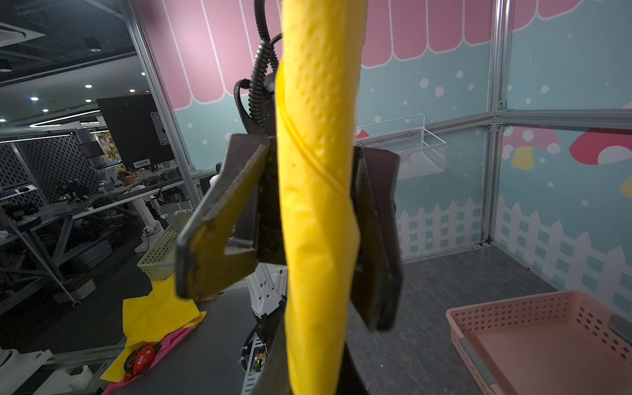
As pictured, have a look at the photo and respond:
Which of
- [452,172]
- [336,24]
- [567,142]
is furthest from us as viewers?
[452,172]

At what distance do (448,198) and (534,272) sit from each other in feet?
1.006

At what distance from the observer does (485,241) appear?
0.839m

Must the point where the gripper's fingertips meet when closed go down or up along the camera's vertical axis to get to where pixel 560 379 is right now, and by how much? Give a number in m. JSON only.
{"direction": "down", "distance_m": 0.288}

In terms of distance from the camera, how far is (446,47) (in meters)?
0.668

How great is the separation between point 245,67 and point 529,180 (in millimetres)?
910

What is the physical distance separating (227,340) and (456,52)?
3.448ft

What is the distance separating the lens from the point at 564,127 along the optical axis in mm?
544

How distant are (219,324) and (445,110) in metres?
0.969

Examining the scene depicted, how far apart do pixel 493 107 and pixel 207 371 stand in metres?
1.094

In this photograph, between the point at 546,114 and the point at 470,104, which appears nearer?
the point at 546,114

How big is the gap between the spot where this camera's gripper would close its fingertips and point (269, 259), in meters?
0.048

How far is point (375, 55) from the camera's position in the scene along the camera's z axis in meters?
0.671

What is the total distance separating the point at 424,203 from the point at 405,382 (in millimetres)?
527

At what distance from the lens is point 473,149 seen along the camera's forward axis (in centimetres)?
75.6

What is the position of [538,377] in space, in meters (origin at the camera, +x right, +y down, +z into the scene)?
(0.441, 0.342, 0.427)

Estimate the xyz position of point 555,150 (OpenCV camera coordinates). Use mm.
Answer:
(638, -93, 573)

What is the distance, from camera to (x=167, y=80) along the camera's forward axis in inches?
26.49

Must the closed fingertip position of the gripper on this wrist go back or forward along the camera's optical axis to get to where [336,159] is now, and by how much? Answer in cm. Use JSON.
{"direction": "back", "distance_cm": 4.2}

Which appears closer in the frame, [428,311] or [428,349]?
[428,349]

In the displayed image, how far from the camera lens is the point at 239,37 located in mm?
648

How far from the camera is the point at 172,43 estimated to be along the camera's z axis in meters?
0.645

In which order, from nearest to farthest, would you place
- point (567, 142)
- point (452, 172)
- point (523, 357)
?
point (523, 357) → point (567, 142) → point (452, 172)

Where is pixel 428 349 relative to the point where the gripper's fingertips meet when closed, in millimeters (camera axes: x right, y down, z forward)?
(278, 300, 421)

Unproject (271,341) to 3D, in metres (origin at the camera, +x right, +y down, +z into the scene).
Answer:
(-0.012, 0.045, 0.070)

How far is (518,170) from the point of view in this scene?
683 mm

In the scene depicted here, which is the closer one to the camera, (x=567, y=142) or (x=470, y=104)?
(x=567, y=142)
